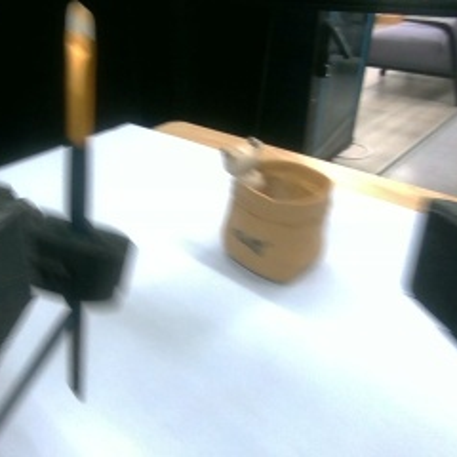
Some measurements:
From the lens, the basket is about 12 inches away.
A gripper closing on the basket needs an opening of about 3 inches.
